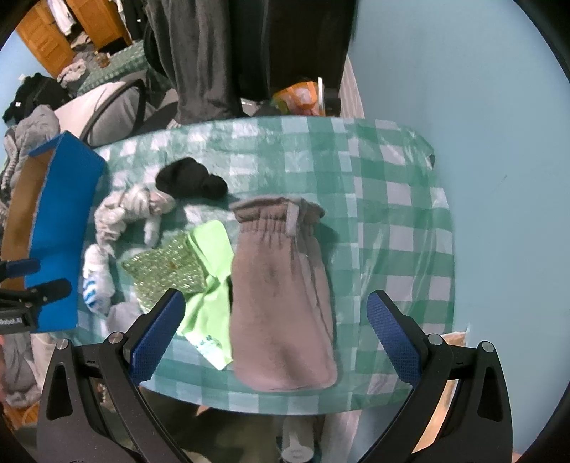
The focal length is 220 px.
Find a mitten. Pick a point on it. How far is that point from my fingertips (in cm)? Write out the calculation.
Where the fingertips would meet: pixel (277, 291), depth: about 12.9 cm
Mitten: pixel (281, 303), depth: about 19.5 cm
Forward = object depth - fingertip depth = 19.5 - 12.9 = 6.6 cm
Right of the fingertips: about 0.5 cm
Down from the fingertips: about 3.0 cm
Straight-line distance = sqrt(forward^2 + right^2 + down^2) = sqrt(6.6^2 + 0.5^2 + 3.0^2) = 7.3 cm
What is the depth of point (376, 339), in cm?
21.1
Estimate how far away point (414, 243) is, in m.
0.232
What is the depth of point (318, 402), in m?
0.196
